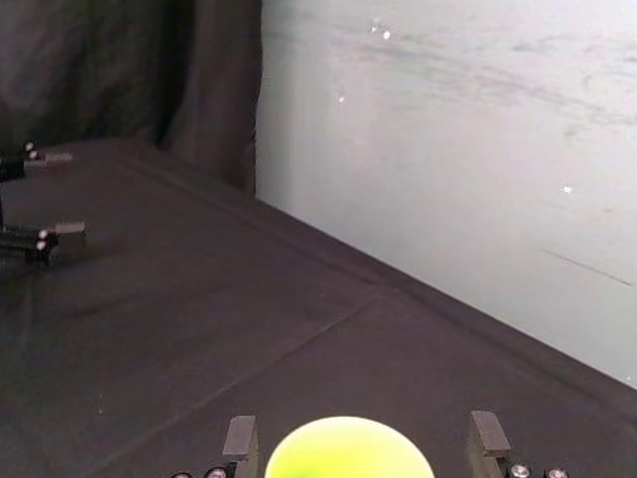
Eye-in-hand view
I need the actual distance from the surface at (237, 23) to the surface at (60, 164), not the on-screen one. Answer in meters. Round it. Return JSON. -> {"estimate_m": 0.53}
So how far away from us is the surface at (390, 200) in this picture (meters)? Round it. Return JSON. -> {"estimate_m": 0.86}
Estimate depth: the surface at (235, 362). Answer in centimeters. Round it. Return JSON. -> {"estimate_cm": 40}
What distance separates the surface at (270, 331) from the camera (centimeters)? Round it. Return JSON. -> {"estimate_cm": 43}
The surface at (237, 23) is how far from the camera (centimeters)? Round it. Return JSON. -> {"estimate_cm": 85}
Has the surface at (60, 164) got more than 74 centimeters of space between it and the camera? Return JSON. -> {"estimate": false}
